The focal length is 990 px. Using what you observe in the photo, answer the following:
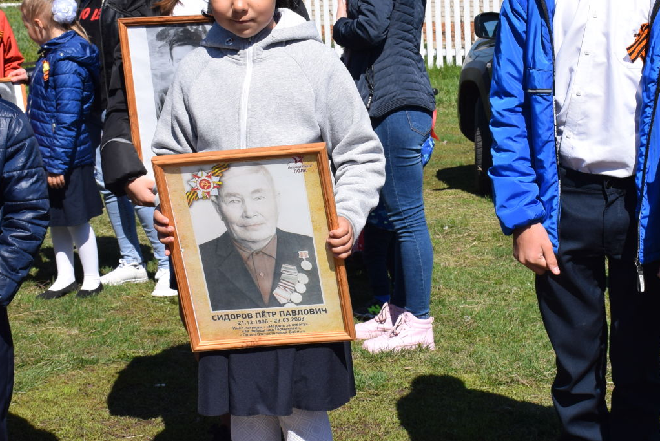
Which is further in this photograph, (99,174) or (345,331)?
(99,174)

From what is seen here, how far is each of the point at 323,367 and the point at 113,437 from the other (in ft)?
5.44

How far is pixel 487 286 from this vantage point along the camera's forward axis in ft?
19.6

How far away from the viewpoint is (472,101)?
896 cm

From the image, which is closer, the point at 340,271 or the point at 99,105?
the point at 340,271

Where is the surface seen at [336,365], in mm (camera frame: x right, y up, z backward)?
(21, -429, -3012)

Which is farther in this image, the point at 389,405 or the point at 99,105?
the point at 99,105

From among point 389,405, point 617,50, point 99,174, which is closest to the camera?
point 617,50

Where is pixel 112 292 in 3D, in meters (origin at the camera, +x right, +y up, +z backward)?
(-1.35, -0.44, -6.37)

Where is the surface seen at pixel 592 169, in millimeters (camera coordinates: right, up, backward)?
(794, 154, -2954)

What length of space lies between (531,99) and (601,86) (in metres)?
0.22

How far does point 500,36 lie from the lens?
10.0ft

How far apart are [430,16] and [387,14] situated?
1331cm

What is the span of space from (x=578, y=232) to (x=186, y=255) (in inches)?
46.6

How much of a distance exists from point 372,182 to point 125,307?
341 cm

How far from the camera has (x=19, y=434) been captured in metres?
4.36

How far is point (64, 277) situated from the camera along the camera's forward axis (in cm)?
642

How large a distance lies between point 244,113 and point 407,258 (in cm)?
221

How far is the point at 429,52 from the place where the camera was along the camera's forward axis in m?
17.1

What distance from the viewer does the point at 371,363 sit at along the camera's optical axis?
4.86 m

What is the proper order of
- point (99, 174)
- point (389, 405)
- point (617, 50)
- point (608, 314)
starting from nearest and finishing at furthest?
point (617, 50)
point (389, 405)
point (608, 314)
point (99, 174)

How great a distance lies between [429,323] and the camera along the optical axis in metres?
5.05

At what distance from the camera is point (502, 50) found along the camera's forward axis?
9.99 feet
